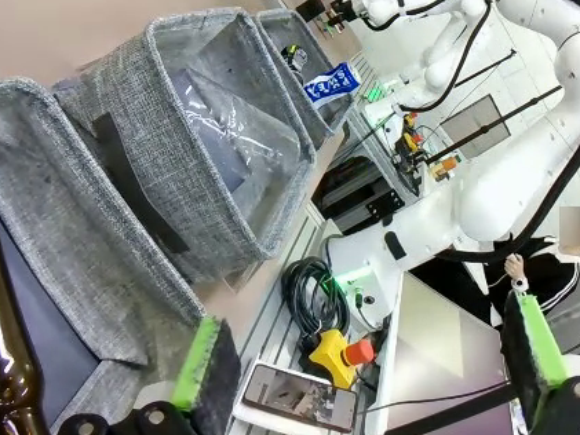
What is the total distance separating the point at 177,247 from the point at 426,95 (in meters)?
1.742

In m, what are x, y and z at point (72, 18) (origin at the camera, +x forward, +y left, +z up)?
(0.463, 0.234, 0.203)

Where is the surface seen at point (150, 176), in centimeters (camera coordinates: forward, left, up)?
(37.9, 10.9, 3.1)

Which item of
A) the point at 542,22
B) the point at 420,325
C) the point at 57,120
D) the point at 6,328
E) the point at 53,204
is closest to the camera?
the point at 6,328

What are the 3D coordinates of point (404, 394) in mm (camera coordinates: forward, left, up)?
(894, -211, -340)

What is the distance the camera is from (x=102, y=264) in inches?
13.51

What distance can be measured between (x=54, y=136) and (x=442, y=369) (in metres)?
0.943

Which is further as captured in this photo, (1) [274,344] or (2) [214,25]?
(1) [274,344]

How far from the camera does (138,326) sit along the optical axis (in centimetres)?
35.1

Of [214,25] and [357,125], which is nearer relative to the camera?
[214,25]

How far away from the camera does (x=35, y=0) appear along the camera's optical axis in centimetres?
42.1

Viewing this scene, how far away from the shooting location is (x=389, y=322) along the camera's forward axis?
1.058 m

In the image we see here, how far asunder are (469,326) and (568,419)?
4.036ft

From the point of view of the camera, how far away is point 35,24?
1.350 feet

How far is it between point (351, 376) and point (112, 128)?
573 mm

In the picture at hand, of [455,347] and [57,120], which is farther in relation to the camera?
[455,347]

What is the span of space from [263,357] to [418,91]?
153.2 centimetres

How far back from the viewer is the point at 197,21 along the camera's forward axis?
0.450m

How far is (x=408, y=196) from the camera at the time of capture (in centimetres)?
195.4

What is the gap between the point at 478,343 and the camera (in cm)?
117.4

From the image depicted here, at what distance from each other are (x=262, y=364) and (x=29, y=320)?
421mm

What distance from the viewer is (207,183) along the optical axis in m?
0.380

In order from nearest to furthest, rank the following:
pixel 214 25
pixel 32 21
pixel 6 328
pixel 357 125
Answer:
pixel 6 328 < pixel 32 21 < pixel 214 25 < pixel 357 125
